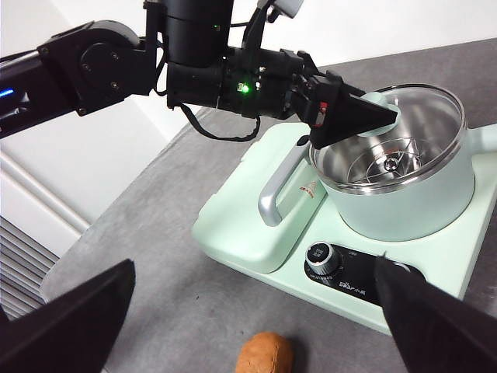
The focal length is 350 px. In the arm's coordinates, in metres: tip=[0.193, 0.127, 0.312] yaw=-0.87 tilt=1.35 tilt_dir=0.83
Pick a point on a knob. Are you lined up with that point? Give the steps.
Knob: pixel (321, 256)
Going straight down, the gripper lands: below the image
Error right in the image ≈ -0.034 m
Error up in the image ≈ 0.189 m
Image right, in the arm's axes = (cos(yaw), sin(yaw)) = (cos(-0.87), sin(-0.87)) = (0.645, -0.764)
Image up, in the arm's axes = (-sin(yaw), cos(yaw)) = (0.764, 0.645)
Move = error right * image right + error up * image up = -0.034 * (0.645, -0.764) + 0.189 * (0.764, 0.645) = (0.122, 0.148) m
Target = tip + move = (0.193, 0.127) + (0.122, 0.148) = (0.315, 0.275) m
Distance to move = sqrt(0.122^2 + 0.148^2) = 0.192 m
Lined up (within 0.02 m)? 0.192 >= 0.02, so no
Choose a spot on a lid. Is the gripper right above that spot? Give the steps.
Lid: pixel (373, 162)
Going straight down, the gripper lands: below the image
Error right in the image ≈ 0.059 m
Error up in the image ≈ 0.253 m
Image right, in the arm's axes = (cos(yaw), sin(yaw)) = (cos(-0.87), sin(-0.87)) = (0.645, -0.764)
Image up, in the arm's axes = (-sin(yaw), cos(yaw)) = (0.764, 0.645)
Move = error right * image right + error up * image up = 0.059 * (0.645, -0.764) + 0.253 * (0.764, 0.645) = (0.231, 0.118) m
Target = tip + move = (0.193, 0.127) + (0.231, 0.118) = (0.424, 0.245) m
Distance to move = sqrt(0.231^2 + 0.118^2) = 0.259 m
Lined up (within 0.02 m)? 0.259 >= 0.02, so no
